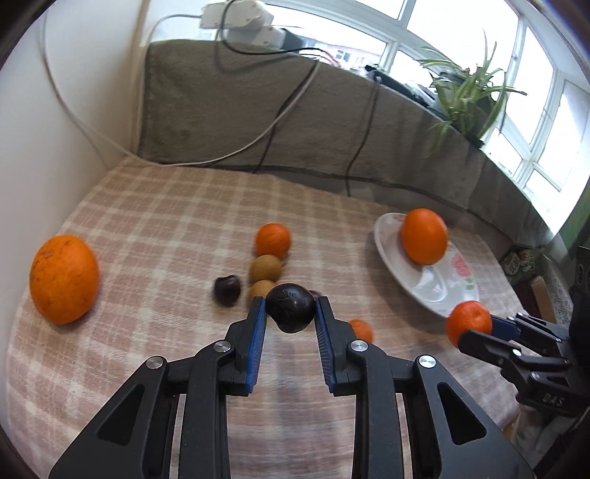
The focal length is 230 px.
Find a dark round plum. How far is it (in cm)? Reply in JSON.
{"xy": [290, 303], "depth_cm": 11.1}
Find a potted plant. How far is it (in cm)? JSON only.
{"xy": [461, 114], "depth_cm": 19.0}
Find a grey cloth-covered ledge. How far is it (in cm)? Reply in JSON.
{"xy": [210, 98], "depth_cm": 26.0}
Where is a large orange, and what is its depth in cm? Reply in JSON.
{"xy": [424, 233], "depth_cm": 24.5}
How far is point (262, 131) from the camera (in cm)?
30.5
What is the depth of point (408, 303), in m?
0.228
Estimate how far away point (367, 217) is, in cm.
33.6
